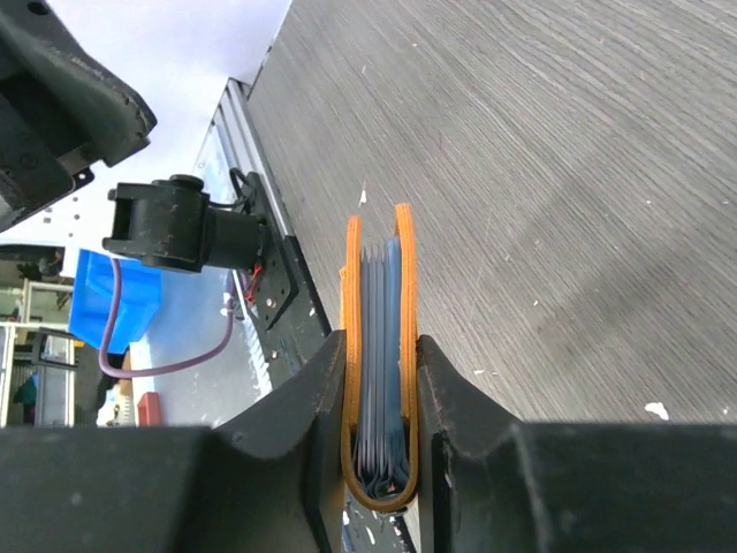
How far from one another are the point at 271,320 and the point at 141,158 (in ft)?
1.420

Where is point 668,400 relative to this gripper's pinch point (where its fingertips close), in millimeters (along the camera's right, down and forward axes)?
(130, 35, 65)

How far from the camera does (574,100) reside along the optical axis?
0.272 m

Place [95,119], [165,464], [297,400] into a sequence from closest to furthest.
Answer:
[165,464] → [297,400] → [95,119]

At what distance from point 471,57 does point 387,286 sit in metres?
0.276

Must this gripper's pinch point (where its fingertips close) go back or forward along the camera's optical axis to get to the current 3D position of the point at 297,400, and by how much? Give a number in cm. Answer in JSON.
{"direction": "back", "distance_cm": 5.8}

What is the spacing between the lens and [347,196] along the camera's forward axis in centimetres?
44.9

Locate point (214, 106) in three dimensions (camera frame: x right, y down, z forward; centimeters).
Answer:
(-23.3, -25.8, 76.7)

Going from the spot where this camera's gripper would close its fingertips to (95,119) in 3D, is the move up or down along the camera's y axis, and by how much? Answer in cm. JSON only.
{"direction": "up", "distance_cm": 8.5}

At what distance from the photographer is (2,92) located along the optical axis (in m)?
0.214

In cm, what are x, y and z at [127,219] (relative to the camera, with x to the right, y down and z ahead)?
(-22.1, -5.2, 46.5)

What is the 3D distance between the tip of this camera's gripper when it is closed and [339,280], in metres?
0.293

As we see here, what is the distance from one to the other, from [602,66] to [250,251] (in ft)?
1.249

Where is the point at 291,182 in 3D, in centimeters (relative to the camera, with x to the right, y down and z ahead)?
(-8.2, -10.1, 54.1)

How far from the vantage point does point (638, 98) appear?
24.2 cm

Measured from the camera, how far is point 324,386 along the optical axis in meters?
0.099

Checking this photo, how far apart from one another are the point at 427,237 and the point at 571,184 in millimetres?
114

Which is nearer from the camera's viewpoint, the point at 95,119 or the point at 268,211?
the point at 95,119

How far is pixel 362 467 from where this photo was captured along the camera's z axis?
0.109 meters

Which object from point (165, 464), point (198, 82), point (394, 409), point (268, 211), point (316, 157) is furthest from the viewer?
point (198, 82)

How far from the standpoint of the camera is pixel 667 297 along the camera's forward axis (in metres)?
0.220

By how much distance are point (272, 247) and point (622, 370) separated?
0.383m

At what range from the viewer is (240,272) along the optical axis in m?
0.596

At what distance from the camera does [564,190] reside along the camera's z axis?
0.886 feet

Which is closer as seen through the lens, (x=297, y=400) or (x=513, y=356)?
(x=297, y=400)
